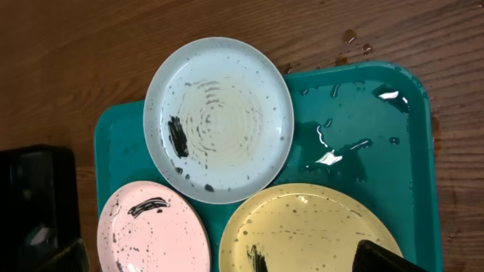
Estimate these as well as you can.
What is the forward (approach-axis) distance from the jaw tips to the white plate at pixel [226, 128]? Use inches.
9.3 inches
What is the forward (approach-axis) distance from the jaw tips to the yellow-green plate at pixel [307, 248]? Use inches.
6.1 inches
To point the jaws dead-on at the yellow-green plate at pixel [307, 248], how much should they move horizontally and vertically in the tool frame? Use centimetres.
9.3 centimetres to the right; 14.5 centimetres down
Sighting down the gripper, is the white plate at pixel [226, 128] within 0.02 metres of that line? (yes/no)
No
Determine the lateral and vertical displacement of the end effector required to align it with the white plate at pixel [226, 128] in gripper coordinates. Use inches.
0.3 inches to the right; 1.5 inches down
